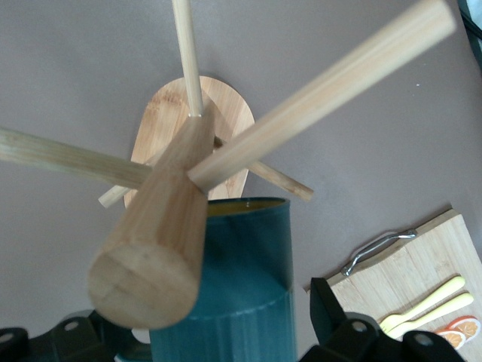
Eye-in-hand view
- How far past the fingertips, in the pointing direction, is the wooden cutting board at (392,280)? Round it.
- 10 in in the pointing direction.
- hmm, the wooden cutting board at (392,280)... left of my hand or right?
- I'm going with right.
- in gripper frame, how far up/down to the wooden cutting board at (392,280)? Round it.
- Move the gripper 4 in down.
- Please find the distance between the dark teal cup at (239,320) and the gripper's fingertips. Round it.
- Estimated at 2 in.
